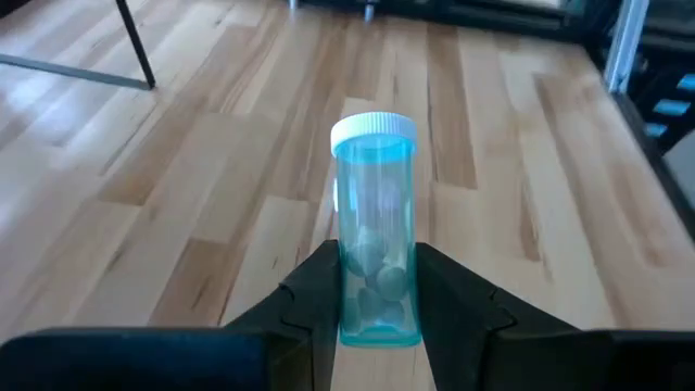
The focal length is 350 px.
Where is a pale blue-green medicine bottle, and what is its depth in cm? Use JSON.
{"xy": [373, 136], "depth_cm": 9.8}
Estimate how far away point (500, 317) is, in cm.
6.2
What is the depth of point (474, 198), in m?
0.300
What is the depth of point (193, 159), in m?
0.298
